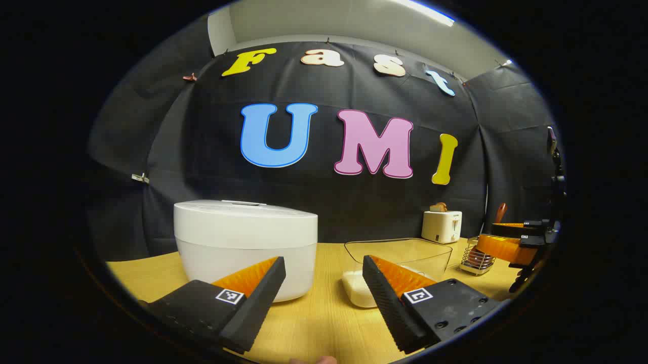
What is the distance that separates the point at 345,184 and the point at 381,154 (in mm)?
205

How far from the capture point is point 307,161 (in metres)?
0.604

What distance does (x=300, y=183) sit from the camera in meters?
0.613

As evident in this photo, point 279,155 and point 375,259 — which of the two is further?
point 279,155

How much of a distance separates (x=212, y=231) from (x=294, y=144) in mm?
510

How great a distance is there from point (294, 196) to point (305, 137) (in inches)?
10.43

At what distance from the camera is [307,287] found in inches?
8.61

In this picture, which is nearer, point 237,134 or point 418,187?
point 237,134

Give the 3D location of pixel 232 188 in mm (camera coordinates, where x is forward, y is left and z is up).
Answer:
(589, 377, -9)

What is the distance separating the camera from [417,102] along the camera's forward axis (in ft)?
2.052

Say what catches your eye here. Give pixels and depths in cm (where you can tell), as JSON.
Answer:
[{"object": "white lidded rice cooker", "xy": [246, 244], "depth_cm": 16.6}, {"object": "yellow wooden table", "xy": [314, 323]}]

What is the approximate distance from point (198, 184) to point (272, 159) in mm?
387

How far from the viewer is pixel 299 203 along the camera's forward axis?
0.624 metres

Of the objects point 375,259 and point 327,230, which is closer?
point 375,259

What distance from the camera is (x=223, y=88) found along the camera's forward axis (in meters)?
0.582

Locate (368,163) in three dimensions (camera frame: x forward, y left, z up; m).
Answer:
(0.613, -0.173, 0.105)

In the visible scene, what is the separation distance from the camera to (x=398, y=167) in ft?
2.038

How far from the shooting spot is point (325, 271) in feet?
1.217
